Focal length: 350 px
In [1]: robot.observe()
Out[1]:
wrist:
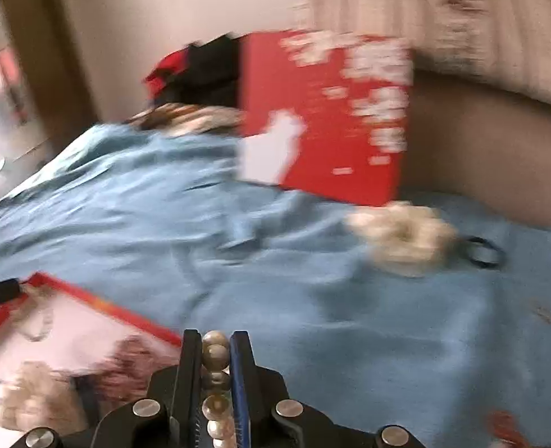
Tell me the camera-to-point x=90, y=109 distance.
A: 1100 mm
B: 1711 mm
A
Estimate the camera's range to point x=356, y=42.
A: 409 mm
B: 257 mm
A
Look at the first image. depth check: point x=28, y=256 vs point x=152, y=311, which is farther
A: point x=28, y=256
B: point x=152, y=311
A
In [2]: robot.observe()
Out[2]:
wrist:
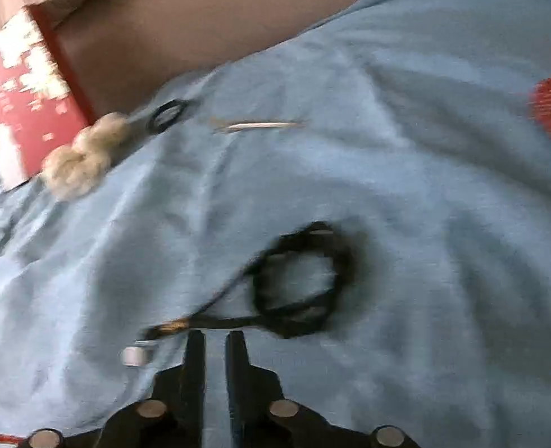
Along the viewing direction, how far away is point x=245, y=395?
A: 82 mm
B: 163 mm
A
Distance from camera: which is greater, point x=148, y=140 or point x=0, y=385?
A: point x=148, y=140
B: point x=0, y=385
A
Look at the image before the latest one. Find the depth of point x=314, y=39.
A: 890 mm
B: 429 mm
B
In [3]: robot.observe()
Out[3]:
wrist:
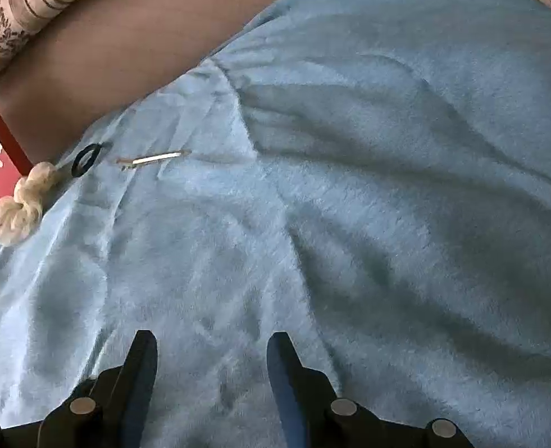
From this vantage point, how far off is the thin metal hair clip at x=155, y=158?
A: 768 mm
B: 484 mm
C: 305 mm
C
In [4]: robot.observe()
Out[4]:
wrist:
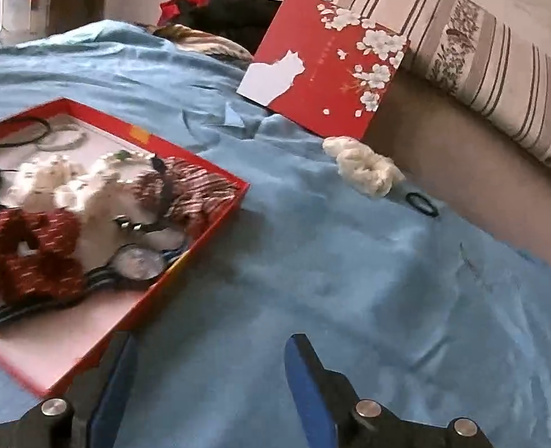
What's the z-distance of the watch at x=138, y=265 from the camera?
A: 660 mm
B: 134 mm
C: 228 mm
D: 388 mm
C
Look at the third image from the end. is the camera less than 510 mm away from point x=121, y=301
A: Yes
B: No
A
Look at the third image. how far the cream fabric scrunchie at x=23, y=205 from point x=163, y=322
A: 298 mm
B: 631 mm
A
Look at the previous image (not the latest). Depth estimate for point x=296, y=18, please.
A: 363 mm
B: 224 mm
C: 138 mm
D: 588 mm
A
